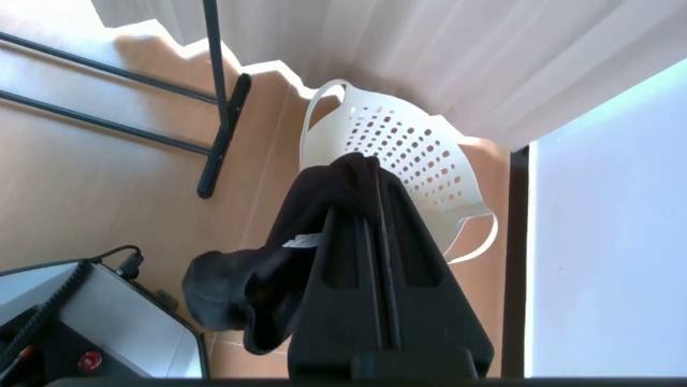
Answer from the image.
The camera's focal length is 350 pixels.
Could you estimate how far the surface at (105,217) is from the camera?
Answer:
The surface at (105,217) appears at a camera distance of 0.894 m.
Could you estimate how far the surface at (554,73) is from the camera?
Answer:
The surface at (554,73) appears at a camera distance of 0.897 m.
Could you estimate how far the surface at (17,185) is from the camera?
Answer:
The surface at (17,185) appears at a camera distance of 0.863 m.
